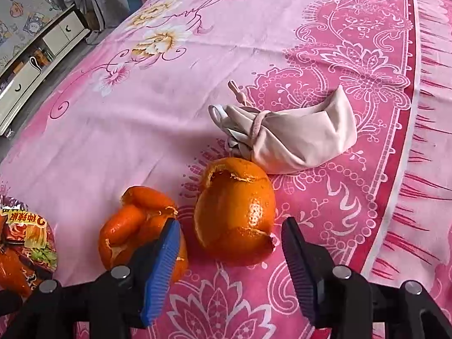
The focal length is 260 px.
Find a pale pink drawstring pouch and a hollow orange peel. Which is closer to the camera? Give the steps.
Pale pink drawstring pouch: pixel (290, 140), depth: about 14.6 cm
Hollow orange peel: pixel (235, 207), depth: about 12.0 cm
Comparison: 12.0 < 14.6
Closer to the camera: hollow orange peel
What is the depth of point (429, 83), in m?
0.161
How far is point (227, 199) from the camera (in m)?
0.123
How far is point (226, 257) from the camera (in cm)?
12.2
